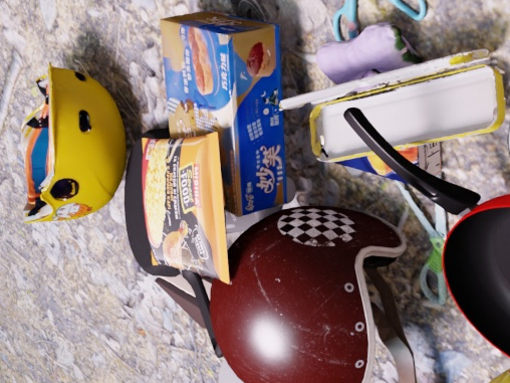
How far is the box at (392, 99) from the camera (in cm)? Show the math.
Edge pixels: (281, 108), (494, 66)
Real size ≈ 20.7 cm
Size in pixels = √((494 − 281)² + (108 − 66)²) = 217 px
Focal length ≈ 920 px
Distance from the camera = focal length × real size / size in pixels = 920 × 20.7 / 217 = 87.8 cm
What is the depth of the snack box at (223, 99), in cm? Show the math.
Edge pixels: (225, 13), (234, 214)
Real size ≈ 22.7 cm
Size in pixels = √((234 − 225)² + (214 − 13)²) = 201 px
Distance from the camera = focal length × real size / size in pixels = 920 × 22.7 / 201 = 103.9 cm
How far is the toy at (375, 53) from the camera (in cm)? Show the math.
Edge pixels: (317, 65), (406, 41)
Real size ≈ 9.1 cm
Size in pixels = √((406 − 317)² + (65 − 41)²) = 92 px
Distance from the camera = focal length × real size / size in pixels = 920 × 9.1 / 92 = 91.0 cm
